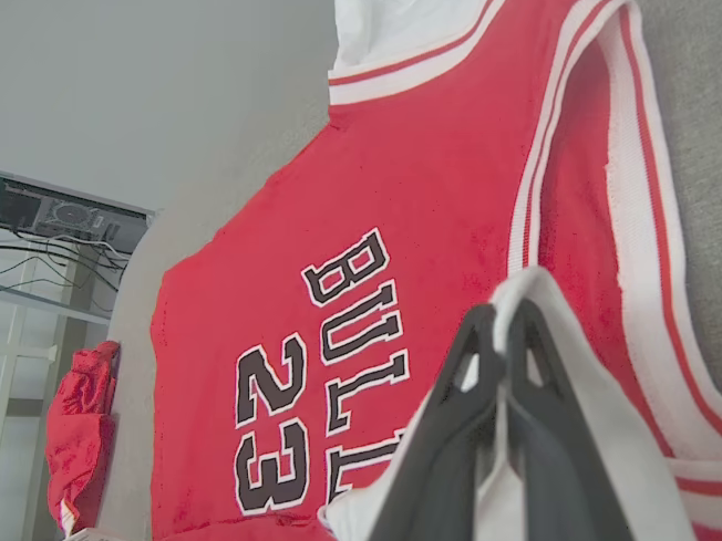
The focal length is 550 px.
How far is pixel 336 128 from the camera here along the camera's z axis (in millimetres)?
342

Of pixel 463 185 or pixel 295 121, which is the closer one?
pixel 463 185

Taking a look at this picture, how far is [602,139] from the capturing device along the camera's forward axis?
17.7 centimetres

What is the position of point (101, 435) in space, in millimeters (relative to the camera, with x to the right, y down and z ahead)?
(-230, 148, 575)

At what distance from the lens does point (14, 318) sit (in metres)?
2.33

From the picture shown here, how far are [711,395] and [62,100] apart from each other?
0.91 metres

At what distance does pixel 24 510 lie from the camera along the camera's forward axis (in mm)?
2319

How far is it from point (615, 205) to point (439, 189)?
0.10 metres

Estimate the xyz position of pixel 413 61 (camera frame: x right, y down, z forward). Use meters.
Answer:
(0.026, -0.109, 0.280)

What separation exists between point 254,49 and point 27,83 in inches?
12.22

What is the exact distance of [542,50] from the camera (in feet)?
0.68

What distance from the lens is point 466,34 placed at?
248 millimetres

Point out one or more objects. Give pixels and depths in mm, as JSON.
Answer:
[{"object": "garment", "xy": [441, 195], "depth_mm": 246}]

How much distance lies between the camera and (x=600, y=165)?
175 mm

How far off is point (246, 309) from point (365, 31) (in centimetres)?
19.2

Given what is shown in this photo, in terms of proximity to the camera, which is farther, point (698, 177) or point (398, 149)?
point (398, 149)

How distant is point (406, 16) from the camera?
295mm
